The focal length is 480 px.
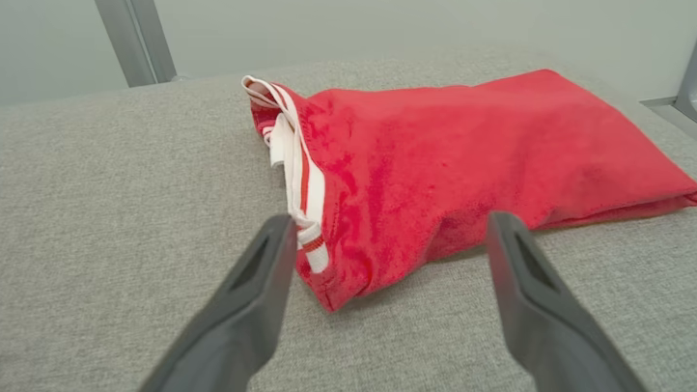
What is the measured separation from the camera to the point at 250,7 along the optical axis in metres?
0.704

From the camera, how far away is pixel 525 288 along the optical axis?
0.268ft

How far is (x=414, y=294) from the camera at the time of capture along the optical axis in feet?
0.676

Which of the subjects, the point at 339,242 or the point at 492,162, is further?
the point at 492,162

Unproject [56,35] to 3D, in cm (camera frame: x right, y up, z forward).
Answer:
(-41.0, 22.6, 67.4)

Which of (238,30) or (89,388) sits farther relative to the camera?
(238,30)

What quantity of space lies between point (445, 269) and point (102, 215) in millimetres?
184

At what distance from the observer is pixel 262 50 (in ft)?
2.444

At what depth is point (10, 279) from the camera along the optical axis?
229 millimetres

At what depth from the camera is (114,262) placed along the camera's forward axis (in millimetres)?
233

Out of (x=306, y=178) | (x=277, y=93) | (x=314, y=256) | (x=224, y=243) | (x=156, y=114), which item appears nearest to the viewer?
(x=314, y=256)

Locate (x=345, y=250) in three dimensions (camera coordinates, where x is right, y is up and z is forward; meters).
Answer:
(-0.001, -0.022, 0.191)

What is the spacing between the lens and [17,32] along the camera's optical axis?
26.12 inches

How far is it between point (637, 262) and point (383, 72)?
0.855ft

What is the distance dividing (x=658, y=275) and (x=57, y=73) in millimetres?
785

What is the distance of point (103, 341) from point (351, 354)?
0.102 m

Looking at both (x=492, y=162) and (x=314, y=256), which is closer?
(x=314, y=256)

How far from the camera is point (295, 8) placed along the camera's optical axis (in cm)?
71.3

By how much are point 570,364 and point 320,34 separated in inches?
28.81

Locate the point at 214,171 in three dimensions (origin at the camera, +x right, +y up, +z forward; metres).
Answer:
(-0.080, 0.015, 0.289)

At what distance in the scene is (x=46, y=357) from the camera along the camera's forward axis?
7.66 inches

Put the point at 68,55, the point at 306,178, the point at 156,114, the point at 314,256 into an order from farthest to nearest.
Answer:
the point at 68,55 → the point at 156,114 → the point at 306,178 → the point at 314,256

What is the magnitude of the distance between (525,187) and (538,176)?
0.010m
